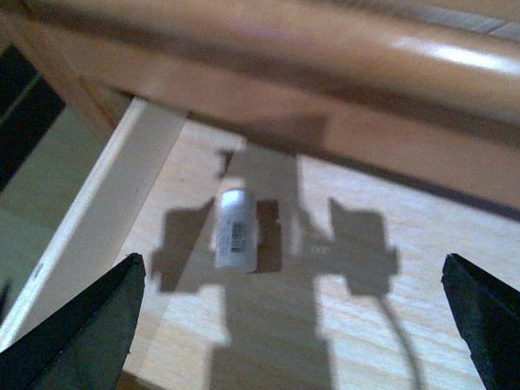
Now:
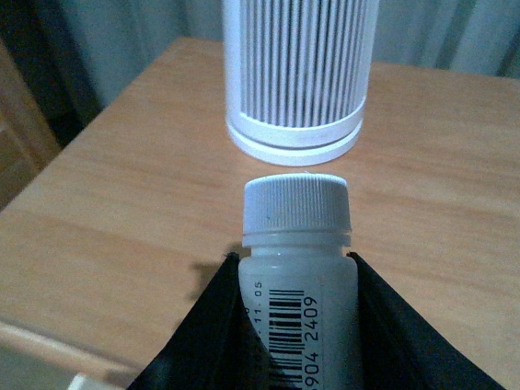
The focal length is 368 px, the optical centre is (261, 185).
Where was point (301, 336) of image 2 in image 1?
moved
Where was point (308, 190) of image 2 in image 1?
moved
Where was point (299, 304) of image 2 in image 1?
moved
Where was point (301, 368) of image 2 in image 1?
moved
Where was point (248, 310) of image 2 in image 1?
moved
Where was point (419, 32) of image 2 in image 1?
out of view
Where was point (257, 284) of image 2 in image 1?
moved
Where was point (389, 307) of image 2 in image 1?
on the gripper
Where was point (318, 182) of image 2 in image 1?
moved
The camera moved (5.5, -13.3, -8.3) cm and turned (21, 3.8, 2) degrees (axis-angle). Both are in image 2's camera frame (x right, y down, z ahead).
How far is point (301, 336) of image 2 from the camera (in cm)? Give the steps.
Same point in image 1: it moved, so can't triangulate
Depth: about 7.7 cm
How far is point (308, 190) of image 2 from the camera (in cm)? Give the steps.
Same point in image 1: it moved, so can't triangulate
Depth: about 8.6 cm
